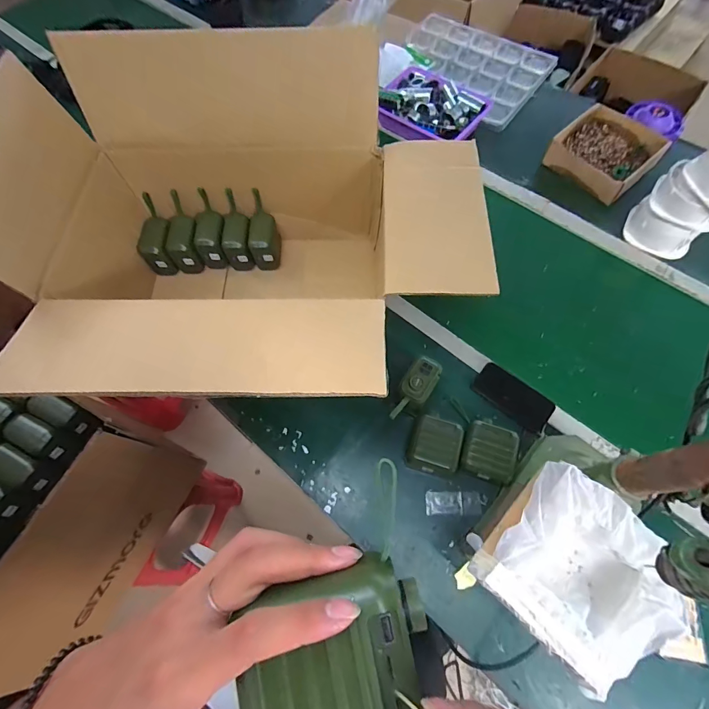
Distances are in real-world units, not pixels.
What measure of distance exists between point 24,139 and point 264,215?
378mm

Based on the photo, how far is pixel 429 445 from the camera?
65.6cm

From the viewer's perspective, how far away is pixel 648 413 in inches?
28.49

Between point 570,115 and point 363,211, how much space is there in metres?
0.709

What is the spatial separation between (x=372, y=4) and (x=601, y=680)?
152.2 centimetres

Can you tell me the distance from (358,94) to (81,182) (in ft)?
1.864

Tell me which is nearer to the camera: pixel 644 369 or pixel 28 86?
pixel 28 86

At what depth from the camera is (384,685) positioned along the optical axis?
0.611 feet

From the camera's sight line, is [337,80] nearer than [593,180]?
Yes

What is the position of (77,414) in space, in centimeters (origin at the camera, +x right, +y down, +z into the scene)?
(-50.4, 11.0, 68.3)

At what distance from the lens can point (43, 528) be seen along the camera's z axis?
1.975 feet

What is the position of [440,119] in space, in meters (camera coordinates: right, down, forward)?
(0.221, -0.606, 0.965)

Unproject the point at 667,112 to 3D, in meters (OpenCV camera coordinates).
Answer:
(0.781, -0.603, 0.936)

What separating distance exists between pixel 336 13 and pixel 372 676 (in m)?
1.651

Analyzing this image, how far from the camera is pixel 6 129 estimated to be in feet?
1.610

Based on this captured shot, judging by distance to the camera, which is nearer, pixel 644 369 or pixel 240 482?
pixel 644 369

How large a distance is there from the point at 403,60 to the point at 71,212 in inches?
39.02

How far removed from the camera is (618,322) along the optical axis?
2.527 feet

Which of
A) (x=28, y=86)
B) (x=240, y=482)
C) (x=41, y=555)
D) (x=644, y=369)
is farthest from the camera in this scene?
(x=240, y=482)

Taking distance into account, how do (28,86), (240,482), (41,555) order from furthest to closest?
(240,482) > (41,555) > (28,86)

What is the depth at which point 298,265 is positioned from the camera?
860 mm

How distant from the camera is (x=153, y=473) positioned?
804 millimetres

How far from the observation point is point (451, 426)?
0.657 m
